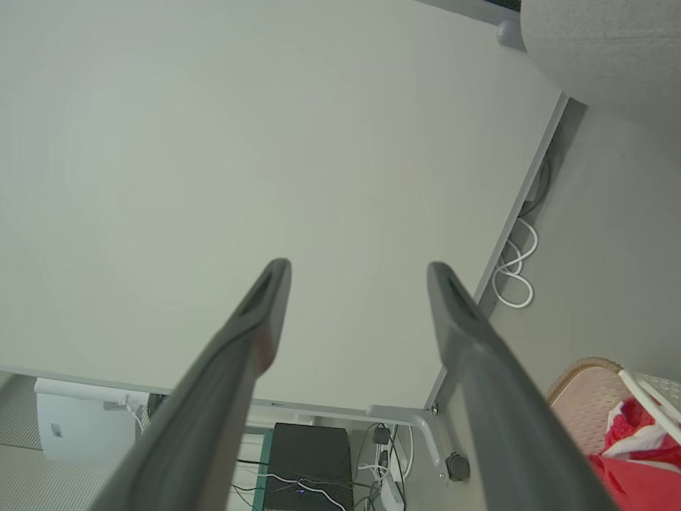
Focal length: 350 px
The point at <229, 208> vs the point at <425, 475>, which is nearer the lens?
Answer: point at <229, 208>
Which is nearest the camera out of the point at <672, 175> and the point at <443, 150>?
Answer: point at <672, 175>
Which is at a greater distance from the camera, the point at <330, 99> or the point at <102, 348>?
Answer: point at <102, 348>
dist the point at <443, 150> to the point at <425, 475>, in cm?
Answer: 102.7
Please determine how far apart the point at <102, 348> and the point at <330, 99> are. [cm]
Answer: 80.0
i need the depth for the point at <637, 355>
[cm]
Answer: 48.5
